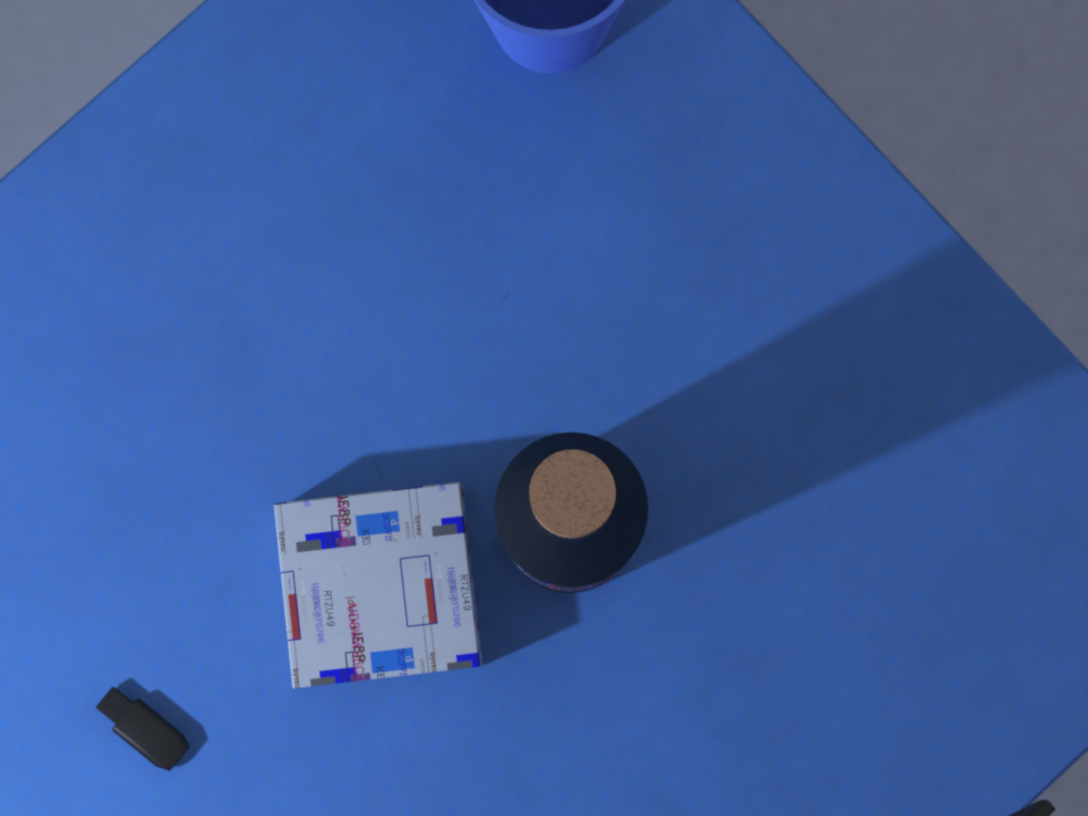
Distance of the USB stick at pixel [144, 729] from the lens, in cm? Approximately 95.6 cm.
From where the camera stands, is the bottle at pixel [571, 511] or the spot at [362, 567] closer? The bottle at pixel [571, 511].
Distance of the spot at [831, 706] from the lens, in cm? Approximately 96.2 cm.
Report the depth value at the spot at [140, 333]. Measure in cm. Approximately 98.3 cm.
Could you tell me how far apart the box at pixel [377, 585] and the USB stick at pixel [144, 729] really are, in cm? Approximately 12.4 cm.
Give the 3D distance separating the bottle at pixel [571, 511] and the spot at [732, 499]. Measure in cm. Approximately 24.3 cm.
